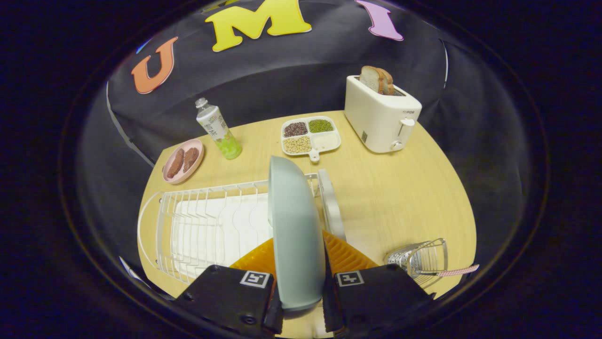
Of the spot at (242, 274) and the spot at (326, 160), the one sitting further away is the spot at (326, 160).
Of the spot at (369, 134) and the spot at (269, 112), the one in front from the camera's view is the spot at (369, 134).
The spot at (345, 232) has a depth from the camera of 10.6 in.
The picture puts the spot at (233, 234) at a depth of 10.8 in.
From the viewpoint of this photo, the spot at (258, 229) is 11.2 in away.
